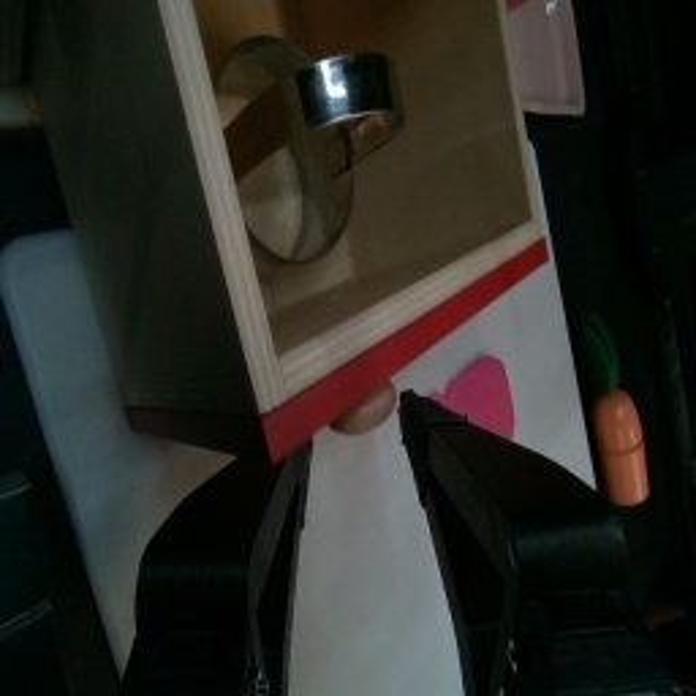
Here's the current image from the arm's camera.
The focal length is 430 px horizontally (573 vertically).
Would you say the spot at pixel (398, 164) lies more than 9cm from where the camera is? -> Yes
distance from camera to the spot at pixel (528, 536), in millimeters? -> 72
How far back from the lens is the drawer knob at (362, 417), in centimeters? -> 12.0
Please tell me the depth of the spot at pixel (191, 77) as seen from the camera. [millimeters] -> 64
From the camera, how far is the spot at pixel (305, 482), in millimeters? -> 131
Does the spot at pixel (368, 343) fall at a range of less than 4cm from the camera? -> No
